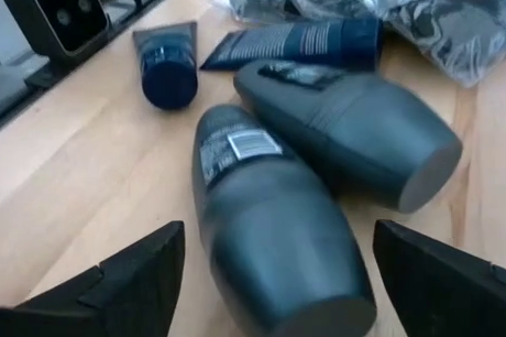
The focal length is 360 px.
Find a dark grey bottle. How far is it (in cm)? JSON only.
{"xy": [279, 243], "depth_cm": 9.1}
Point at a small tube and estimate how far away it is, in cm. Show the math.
Pixel: (165, 43)
Edges: (141, 72), (196, 63)
Apparent size = sqrt((196 - 141)^2 + (72 - 63)^2) = 56 px
Real size ≈ 2.9 cm
Depth = focal length * real size / apparent size = 360 * 2.9 / 56 = 18.6 cm
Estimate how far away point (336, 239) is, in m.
0.094
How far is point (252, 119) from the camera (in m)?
0.145
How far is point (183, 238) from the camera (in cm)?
10.2
